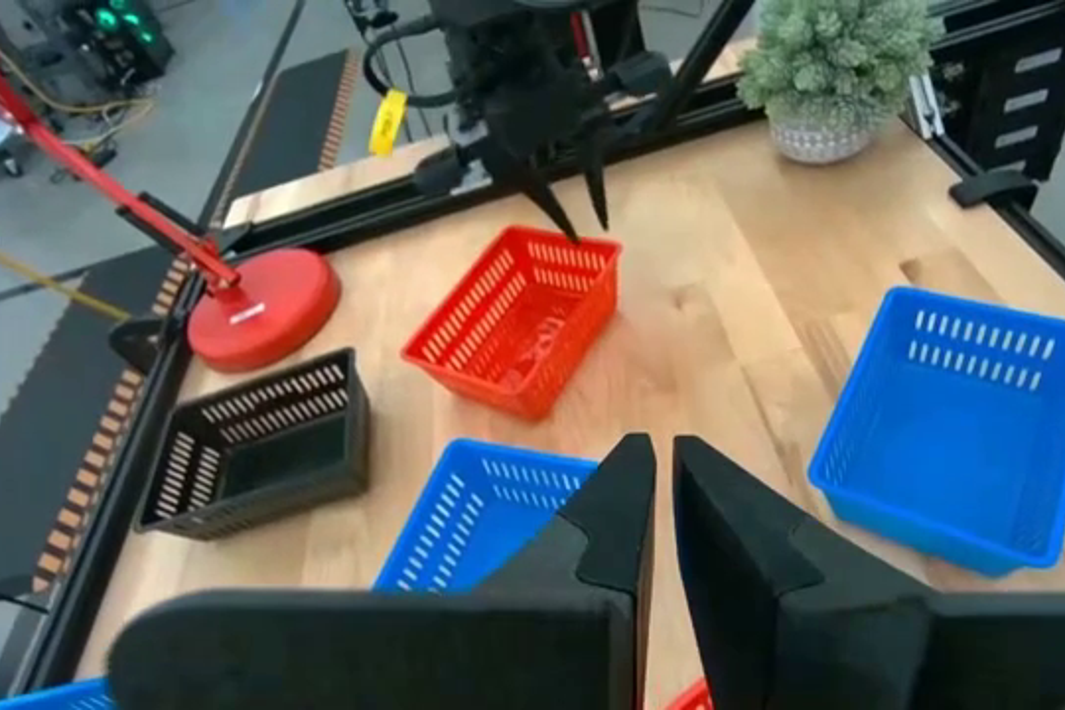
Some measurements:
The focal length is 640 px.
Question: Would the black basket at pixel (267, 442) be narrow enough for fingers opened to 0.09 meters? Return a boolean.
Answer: False

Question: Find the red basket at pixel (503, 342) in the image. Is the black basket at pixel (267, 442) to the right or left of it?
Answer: Left

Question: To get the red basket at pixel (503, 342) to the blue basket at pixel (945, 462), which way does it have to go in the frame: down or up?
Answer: Down

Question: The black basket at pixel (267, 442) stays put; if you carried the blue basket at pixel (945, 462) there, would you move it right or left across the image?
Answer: Left

